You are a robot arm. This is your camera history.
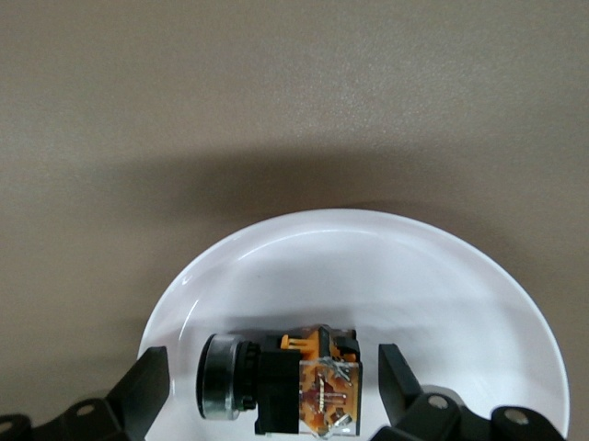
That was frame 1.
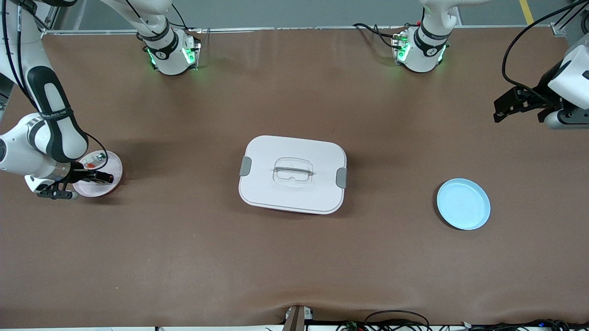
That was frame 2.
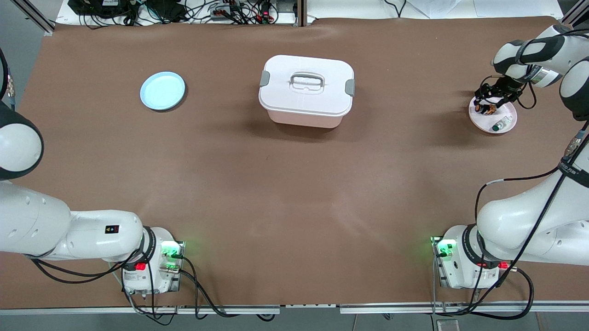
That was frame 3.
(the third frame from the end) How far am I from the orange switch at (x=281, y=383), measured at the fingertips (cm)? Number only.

2.3

